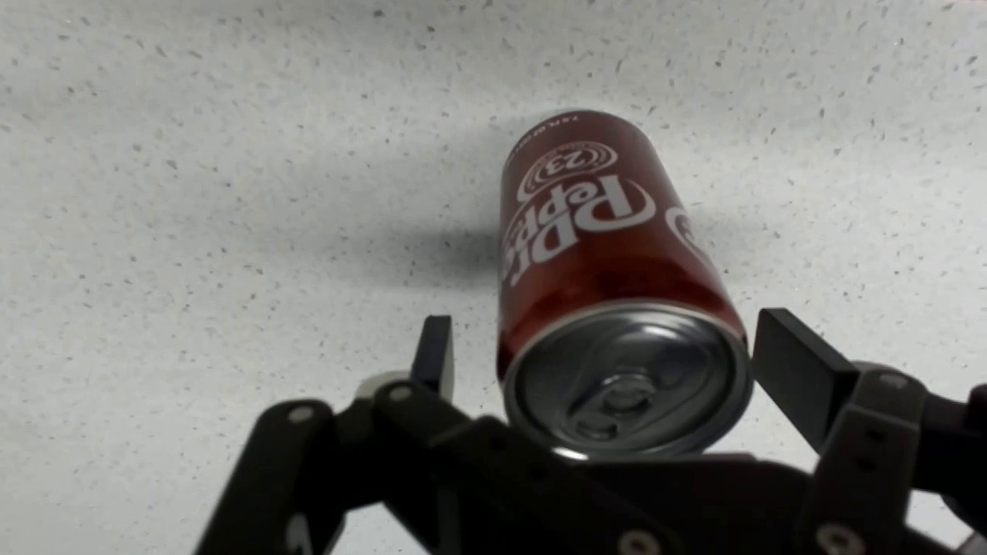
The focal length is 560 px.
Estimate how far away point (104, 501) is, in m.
0.327
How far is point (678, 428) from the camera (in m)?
0.132
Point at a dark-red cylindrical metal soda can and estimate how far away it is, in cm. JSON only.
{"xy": [625, 361], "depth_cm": 12.0}
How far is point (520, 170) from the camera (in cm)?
17.4
